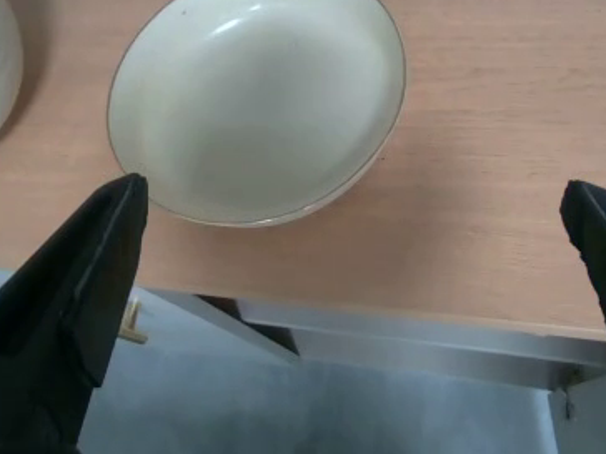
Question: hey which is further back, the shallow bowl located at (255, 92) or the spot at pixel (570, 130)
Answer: shallow bowl located at (255, 92)

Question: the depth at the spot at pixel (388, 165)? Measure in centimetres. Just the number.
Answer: 26.0

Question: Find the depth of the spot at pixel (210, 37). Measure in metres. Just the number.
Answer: 0.300

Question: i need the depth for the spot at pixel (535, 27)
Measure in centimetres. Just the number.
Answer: 27.9

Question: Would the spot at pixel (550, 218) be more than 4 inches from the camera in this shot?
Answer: yes

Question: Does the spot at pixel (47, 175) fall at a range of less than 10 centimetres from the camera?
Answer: no

